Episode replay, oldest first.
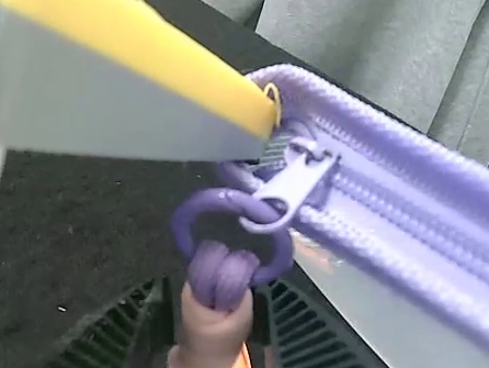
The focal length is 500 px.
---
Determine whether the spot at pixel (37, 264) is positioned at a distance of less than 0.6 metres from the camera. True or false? true
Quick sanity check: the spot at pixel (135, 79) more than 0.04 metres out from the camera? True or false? true
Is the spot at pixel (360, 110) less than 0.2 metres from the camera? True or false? true
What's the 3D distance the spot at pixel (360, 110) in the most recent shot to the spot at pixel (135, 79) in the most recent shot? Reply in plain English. About 0.056 metres apart.
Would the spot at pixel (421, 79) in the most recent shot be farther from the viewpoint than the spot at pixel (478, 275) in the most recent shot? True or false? true
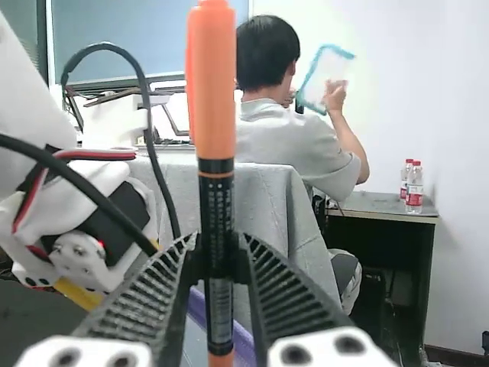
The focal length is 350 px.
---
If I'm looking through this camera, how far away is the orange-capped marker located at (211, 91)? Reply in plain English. That's 0.100 metres.
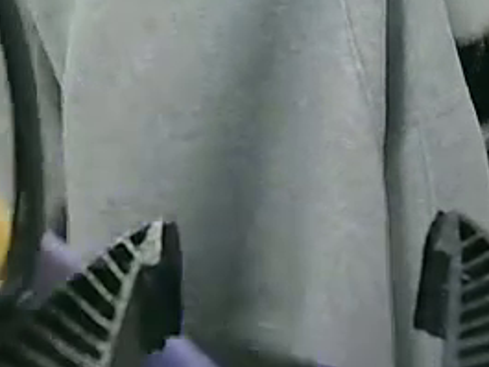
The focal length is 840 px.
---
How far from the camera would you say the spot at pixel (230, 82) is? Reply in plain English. 0.592 metres or so.
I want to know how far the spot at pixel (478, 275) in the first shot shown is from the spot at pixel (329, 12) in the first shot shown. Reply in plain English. approx 0.617 metres
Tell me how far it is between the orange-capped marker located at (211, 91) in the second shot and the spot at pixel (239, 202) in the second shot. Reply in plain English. 0.528 metres
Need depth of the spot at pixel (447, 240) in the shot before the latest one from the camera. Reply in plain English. Somewhere near 1.514 metres.
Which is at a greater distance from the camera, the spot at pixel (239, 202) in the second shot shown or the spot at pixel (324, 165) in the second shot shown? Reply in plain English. Probably the spot at pixel (324, 165) in the second shot shown.
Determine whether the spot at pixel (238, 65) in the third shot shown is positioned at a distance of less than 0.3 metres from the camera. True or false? false
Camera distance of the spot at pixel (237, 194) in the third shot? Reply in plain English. The spot at pixel (237, 194) in the third shot sits about 0.642 metres away.
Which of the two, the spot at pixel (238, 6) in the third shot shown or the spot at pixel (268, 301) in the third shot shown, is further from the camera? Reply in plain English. The spot at pixel (268, 301) in the third shot shown sits farther back.
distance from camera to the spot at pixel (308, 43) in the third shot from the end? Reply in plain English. Somewhere near 0.696 metres.
